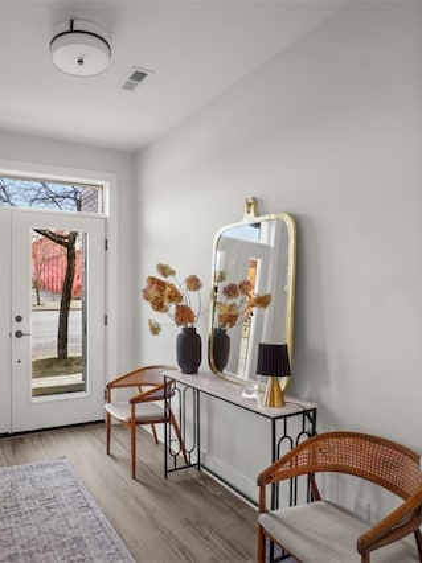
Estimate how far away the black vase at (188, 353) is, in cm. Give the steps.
Endpoints: (189, 326), (189, 374)
Real size ~ 33.8 cm
Apparent size = 374 - 326 = 48 px
Focal length ~ 420 px
Depth = focal length * real size / apparent size = 420 * 33.8 / 48 = 295.7 cm
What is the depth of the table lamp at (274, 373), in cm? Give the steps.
Endpoints: (273, 343), (273, 407)
Real size ~ 32.7 cm
Apparent size = 407 - 343 = 64 px
Depth = focal length * real size / apparent size = 420 * 32.7 / 64 = 214.6 cm
